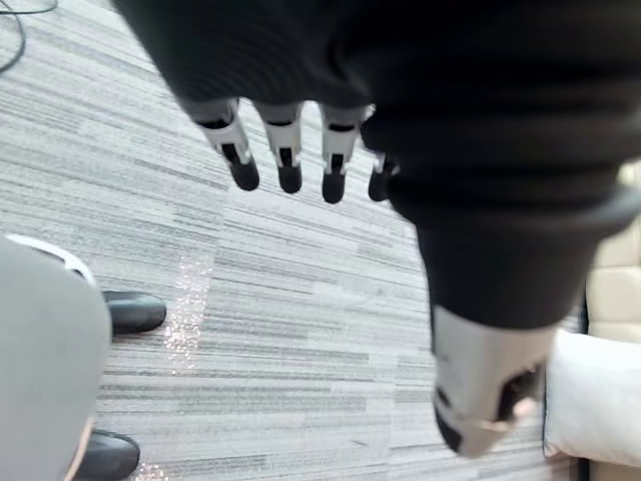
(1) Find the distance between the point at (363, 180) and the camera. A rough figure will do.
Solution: 29 in
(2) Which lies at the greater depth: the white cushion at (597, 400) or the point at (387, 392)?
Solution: the white cushion at (597, 400)
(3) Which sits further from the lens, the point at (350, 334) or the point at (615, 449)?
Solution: the point at (615, 449)
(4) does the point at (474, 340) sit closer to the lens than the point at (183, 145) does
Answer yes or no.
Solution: yes
